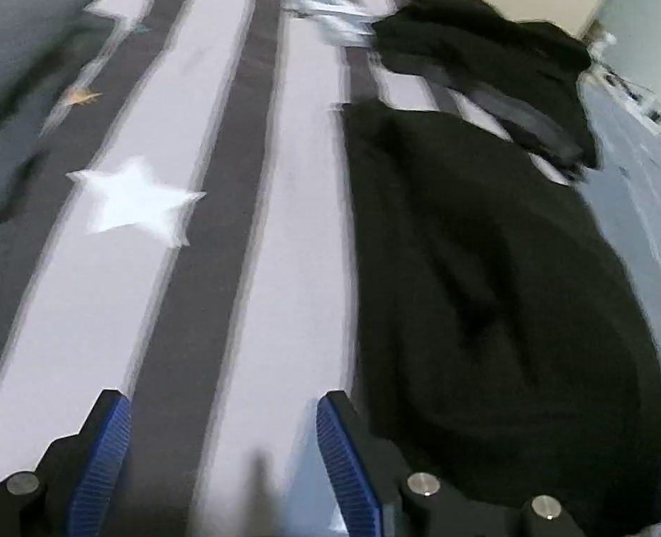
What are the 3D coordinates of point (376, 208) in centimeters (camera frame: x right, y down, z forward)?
(3.1, -3.9, 28.5)

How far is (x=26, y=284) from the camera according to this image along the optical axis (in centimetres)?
16.6

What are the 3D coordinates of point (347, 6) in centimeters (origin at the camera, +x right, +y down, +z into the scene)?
(4.1, -34.0, 49.9)

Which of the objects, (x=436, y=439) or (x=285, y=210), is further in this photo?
(x=285, y=210)

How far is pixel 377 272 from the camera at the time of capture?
0.259 m

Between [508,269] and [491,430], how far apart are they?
91 mm

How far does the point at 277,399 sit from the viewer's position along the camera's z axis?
0.636 ft

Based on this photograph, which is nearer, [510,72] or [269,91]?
[269,91]

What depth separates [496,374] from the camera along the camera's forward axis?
21.3 centimetres

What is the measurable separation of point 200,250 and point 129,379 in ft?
0.258

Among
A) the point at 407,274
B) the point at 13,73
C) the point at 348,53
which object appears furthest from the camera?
the point at 348,53

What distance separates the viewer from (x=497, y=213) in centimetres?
25.3

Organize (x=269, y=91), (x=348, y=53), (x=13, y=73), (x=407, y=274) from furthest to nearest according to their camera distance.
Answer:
(x=348, y=53) > (x=269, y=91) > (x=407, y=274) > (x=13, y=73)

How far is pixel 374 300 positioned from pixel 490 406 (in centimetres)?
8.9

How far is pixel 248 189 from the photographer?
0.254 meters

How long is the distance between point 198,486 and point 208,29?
370mm

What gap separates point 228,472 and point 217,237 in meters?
0.122

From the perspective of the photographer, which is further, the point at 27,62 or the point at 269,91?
the point at 269,91

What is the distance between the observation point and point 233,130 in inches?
10.96

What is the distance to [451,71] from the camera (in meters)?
0.453

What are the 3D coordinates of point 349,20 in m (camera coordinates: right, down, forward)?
(0.038, -0.298, 0.470)

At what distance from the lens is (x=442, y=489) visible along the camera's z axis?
73 millimetres

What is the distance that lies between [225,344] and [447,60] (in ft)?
1.360
